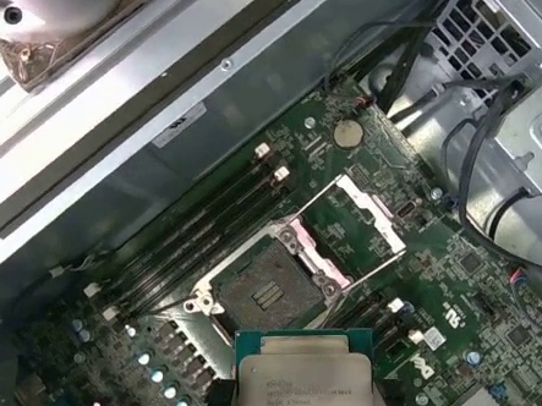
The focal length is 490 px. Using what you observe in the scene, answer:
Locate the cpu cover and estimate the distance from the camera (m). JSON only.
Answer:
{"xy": [360, 226], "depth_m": 0.336}

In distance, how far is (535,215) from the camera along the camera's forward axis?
1.132 feet

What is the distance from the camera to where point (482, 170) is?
1.148 feet

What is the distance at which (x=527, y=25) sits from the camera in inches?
10.40

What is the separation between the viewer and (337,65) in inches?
13.37

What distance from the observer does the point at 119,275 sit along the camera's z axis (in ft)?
1.10

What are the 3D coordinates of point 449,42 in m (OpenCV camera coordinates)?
(0.123, -0.110, 0.333)

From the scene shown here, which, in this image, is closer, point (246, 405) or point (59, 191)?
point (246, 405)

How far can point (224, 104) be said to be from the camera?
0.25 metres

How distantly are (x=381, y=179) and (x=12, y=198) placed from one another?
232mm

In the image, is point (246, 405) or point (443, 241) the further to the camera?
point (443, 241)

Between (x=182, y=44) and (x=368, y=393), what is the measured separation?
307 millimetres

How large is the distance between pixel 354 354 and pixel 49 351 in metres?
0.26

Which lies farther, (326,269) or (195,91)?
(326,269)

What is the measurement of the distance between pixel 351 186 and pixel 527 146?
0.321 feet

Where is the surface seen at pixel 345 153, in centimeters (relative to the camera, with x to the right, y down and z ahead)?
(5.2, -3.5, 34.1)

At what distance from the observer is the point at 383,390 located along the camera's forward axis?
5.62 inches

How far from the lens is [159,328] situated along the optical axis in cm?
33.2
